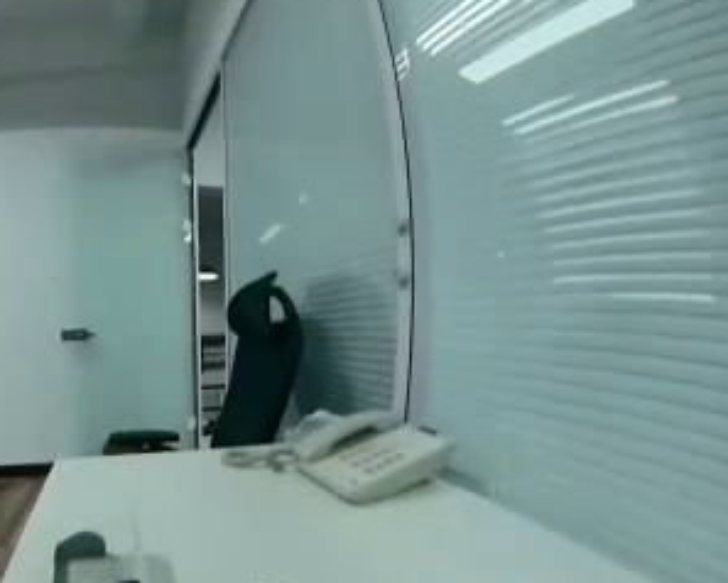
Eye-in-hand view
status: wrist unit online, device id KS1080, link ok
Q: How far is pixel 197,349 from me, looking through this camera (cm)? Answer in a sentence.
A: That's 236.5 cm.
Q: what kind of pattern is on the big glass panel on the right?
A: horizontal stripes
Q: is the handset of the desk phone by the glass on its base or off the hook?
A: the handset is resting on its base.
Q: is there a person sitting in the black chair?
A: no, nobody's there
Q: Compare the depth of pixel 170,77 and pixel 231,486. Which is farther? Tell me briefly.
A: Probably pixel 170,77.
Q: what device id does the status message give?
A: KS1080
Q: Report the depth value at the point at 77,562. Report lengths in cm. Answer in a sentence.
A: I'd estimate 20.3 cm.
